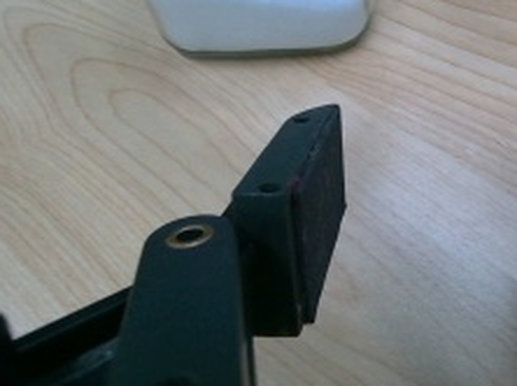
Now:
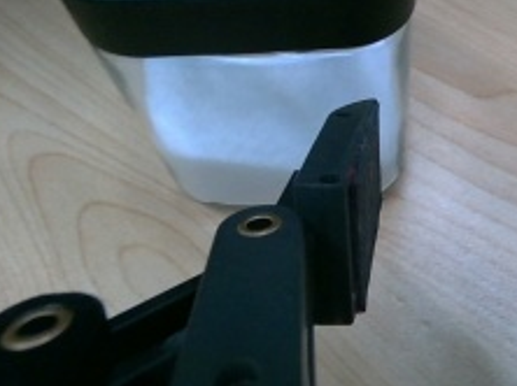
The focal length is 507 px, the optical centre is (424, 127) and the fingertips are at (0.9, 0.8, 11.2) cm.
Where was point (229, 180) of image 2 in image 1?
[210, 16]
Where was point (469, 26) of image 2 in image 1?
out of view
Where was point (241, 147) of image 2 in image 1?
out of view
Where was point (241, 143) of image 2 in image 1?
out of view
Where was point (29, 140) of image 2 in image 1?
[22, 14]
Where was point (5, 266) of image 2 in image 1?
[5, 106]
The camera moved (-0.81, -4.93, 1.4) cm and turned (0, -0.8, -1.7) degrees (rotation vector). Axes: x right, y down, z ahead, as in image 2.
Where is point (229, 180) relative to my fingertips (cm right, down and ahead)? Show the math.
Match in image 1: (210, 16)
Lens distortion: small
Corrected for the turn = (210, 16) rotated by (0, 0.8, 1.7) degrees = (222, 10)
Shift in y = 10 - 180 = -170 px
Pixels from centre = 10 - 127 = -117 px
Depth = (focal length * move down - pixels from centre * move ahead) / shift = (507 * (-4.93) - (-117) * 1.4) / (-170) = (-2499.51 - (-163.8)) / (-170) = -2335.71 / (-170) = 13.7 cm
Right of the camera = (x - centre x) * depth / focal length = (229 - 424) * 13.7 / 507 = -5.3 cm
Down from the camera = (y - centre y) * depth / focal length = (180 - 127) * 13.7 / 507 = 1.4 cm
From the fingertips = (right, down, depth) - fingertips = (-5.3, 1.4, 13.7) - (0.9, 0.8, 11.2) = (-6.2, 0.6, 2.5) cm
Between the fingers? no
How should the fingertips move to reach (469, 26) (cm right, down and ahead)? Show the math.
Match in image 1: out of view, so can't triangulate
Estimated depth: about 21.4 cm
Right of the camera = (x - centre x) * depth / focal length = (469 - 424) * 21.4 / 507 = 1.9 cm
Down from the camera = (y - centre y) * depth / focal length = (26 - 127) * 21.4 / 507 = -4.3 cm
From the fingertips = (right, down, depth) - fingertips = (1.9, -4.3, 21.4) - (0.9, 0.8, 11.2) = (1.0, -5.1, 10.2) cm
Between the fingers? no
